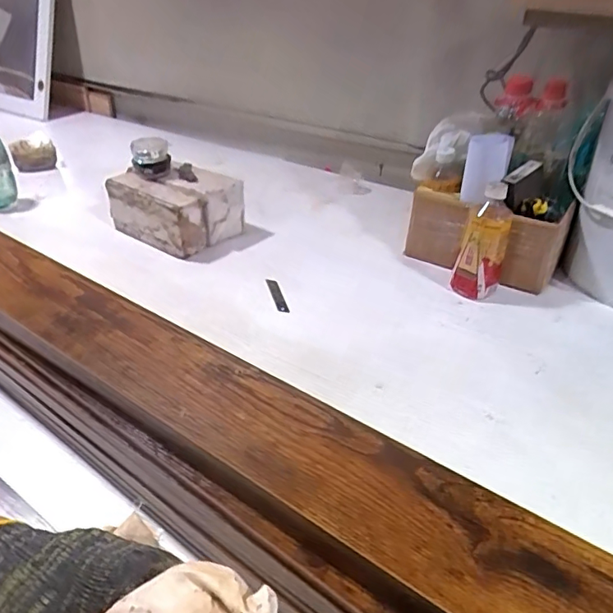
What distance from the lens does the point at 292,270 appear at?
92.0 cm

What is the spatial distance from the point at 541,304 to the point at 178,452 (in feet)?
2.08

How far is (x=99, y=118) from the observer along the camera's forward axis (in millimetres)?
1733

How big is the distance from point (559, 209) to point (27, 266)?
788 millimetres

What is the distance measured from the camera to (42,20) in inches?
63.66

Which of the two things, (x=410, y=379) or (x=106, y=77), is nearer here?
(x=410, y=379)

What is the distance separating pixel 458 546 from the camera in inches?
13.34

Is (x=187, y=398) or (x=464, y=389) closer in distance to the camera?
(x=187, y=398)

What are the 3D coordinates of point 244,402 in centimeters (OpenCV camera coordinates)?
(-5.4, 8.3, 44.7)

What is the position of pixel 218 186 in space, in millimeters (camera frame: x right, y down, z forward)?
(-163, -222, 951)

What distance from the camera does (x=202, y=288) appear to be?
85.9 centimetres

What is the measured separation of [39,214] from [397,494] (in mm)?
1061

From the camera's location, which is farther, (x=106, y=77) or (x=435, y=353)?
(x=106, y=77)

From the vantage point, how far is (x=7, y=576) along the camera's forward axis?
0.857 feet

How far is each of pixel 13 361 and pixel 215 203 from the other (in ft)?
1.54

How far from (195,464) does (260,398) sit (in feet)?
0.25

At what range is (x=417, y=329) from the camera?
776mm

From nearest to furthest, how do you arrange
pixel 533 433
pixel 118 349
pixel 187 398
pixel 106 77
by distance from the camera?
1. pixel 187 398
2. pixel 118 349
3. pixel 533 433
4. pixel 106 77

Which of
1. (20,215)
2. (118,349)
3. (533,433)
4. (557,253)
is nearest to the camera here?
(118,349)

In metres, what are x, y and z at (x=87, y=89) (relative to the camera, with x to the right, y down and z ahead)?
(-0.743, -0.737, 1.749)

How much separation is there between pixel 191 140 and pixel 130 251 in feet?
2.19

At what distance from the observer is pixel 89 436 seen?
19.94 inches

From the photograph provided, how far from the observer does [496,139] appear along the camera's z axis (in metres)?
0.79
